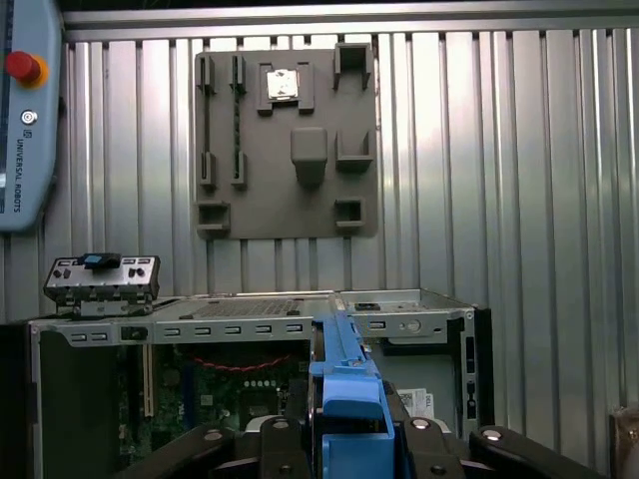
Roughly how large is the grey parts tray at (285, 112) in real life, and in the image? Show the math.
True span ≈ 21.5 cm
Edges: (282, 51), (286, 237)
Apparent span = √((286 - 282)² + (237 - 51)²) = 186 px
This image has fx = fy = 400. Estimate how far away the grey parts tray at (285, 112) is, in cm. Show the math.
Distance from the camera = focal length × true span / apparent span = 400 × 21.5 / 186 = 46.2 cm
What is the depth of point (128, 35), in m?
0.463
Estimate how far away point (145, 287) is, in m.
0.325
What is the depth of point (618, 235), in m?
0.460
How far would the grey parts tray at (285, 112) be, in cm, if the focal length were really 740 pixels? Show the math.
Distance from the camera = focal length × true span / apparent span = 740 × 21.5 / 186 = 85.5 cm
